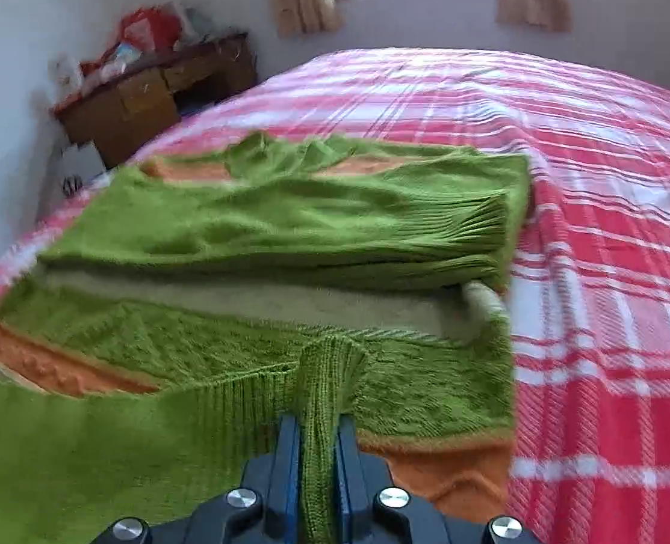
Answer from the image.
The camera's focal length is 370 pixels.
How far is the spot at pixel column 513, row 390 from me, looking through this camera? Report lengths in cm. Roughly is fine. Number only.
11

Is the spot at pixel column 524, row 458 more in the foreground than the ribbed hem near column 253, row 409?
yes

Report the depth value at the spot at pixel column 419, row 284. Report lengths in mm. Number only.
150

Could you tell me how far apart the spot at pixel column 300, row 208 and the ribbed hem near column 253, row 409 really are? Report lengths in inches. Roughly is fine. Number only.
5

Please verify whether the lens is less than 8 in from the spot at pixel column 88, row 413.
yes

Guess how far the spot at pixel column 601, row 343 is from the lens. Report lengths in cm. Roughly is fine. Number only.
13

